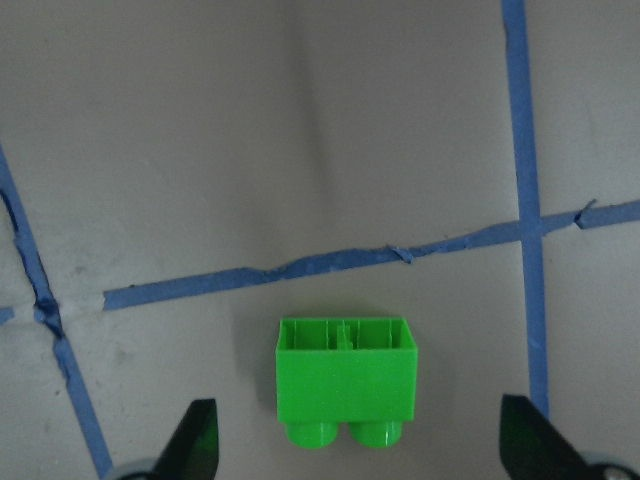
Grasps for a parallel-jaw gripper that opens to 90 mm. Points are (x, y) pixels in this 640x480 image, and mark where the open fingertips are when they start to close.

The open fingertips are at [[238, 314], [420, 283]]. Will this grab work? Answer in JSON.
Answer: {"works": false, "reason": "slips"}

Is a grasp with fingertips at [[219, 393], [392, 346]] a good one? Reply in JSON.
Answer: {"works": false, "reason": "finger_hits_object"}

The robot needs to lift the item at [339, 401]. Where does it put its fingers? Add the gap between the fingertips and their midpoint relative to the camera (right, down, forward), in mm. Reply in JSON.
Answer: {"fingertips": [[257, 370], [424, 368]], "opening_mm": 83, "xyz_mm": [10, 64, 231]}

